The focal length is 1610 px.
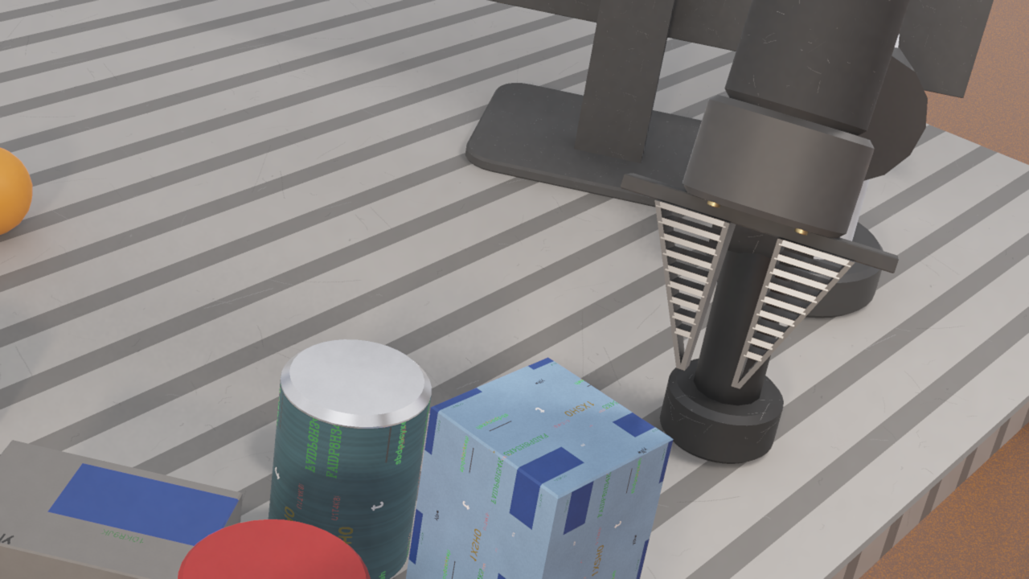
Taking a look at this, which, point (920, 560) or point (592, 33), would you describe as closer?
point (592, 33)

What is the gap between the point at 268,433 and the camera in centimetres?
92.0

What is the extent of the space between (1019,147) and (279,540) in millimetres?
3631

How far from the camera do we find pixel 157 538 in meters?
0.715

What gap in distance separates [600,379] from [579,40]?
1.938ft

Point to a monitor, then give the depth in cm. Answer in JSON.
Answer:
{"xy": [628, 83], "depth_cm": 125.8}

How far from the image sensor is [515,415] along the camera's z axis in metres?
0.622

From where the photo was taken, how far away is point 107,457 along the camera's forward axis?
87.9 centimetres

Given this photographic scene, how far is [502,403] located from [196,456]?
318 millimetres

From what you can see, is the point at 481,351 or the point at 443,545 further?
the point at 481,351

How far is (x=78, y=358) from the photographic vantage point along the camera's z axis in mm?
956

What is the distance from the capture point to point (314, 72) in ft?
4.510

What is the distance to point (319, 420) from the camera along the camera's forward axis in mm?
757

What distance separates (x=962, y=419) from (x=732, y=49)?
36.7 centimetres

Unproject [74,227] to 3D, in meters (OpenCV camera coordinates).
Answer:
(-0.298, -0.042, 1.088)

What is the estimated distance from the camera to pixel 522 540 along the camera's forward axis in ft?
1.973

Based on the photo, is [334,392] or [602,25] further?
[602,25]

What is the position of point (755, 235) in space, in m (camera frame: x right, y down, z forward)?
(0.134, -0.030, 0.891)
